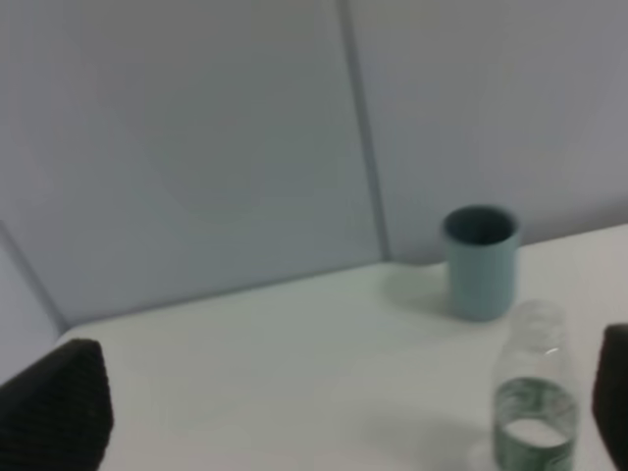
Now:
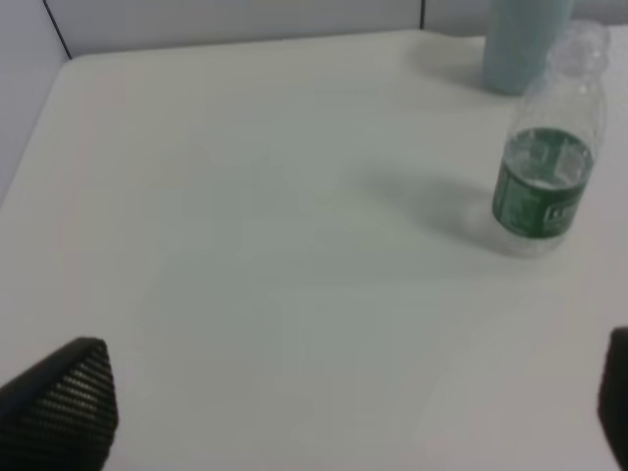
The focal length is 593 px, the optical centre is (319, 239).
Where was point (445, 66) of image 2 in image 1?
[416, 296]
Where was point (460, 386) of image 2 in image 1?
out of view
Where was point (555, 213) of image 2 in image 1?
[554, 466]
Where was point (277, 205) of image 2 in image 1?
out of view
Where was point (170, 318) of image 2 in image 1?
out of view
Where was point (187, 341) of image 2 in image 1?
out of view
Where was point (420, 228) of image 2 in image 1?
out of view
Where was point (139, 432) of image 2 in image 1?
out of view
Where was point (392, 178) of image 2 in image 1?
[387, 432]
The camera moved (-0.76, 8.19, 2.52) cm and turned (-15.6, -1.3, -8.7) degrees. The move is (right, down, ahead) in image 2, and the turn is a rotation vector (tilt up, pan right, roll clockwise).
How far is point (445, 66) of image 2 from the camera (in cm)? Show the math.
In image 1: (416, 296)
Lens distortion: small
Corrected for the turn = (416, 296) rotated by (15.6, 1.3, 8.7) degrees = (433, 149)
Parallax in y = 149 - 66 = 83 px
Pixels from centre = 149 - 239 = -90 px
Depth = (focal length * move down - pixels from centre * move ahead) / parallax = (593 * 8.19 - (-90) * 2.52) / 83 = (4856.67 - (-226.8)) / 83 = 5083.47 / 83 = 61.2 cm
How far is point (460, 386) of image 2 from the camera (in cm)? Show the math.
In image 1: out of view, so can't triangulate
Estimated depth: about 36.6 cm
